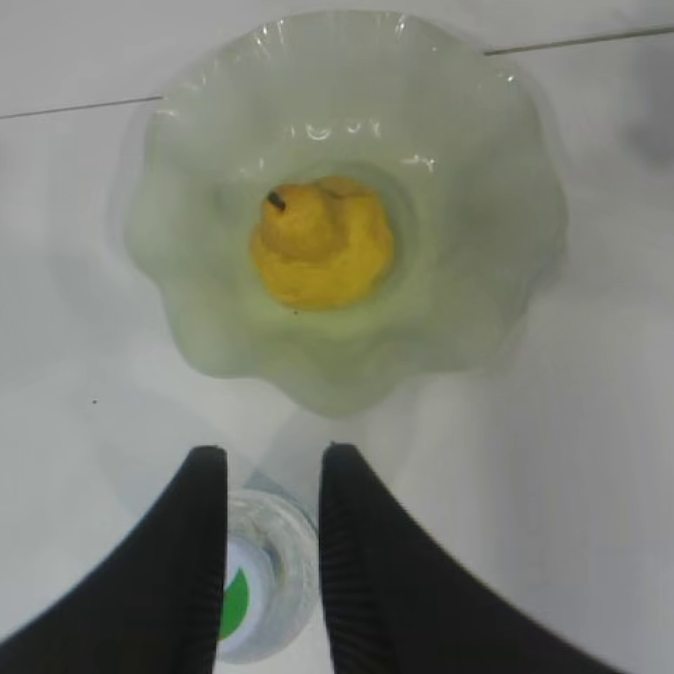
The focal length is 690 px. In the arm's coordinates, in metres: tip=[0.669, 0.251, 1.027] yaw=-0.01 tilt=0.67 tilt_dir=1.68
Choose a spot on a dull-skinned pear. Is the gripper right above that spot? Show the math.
Dull-skinned pear: at (325, 240)
Going straight down, the gripper lands at: (301, 512)
Offset right in the picture ≈ 0.011 m
Offset up in the picture ≈ 0.122 m
Picture right, in the arm's axes = (cos(yaw), sin(yaw)) = (cos(-0.01), sin(-0.01)) = (1.000, -0.010)
Picture up, in the arm's axes = (-sin(yaw), cos(yaw)) = (0.010, 1.000)
Move = offset right × picture right + offset up × picture up = 0.011 × (1.000, -0.010) + 0.122 × (0.010, 1.000) = (0.012, 0.122) m
Target = tip + move = (0.669, 0.251) + (0.012, 0.122) = (0.681, 0.373) m
Distance to move = √(0.012² + 0.122²) = 0.123 m
Lined up (within 0.02 m)? 0.123 ≥ 0.02, so no
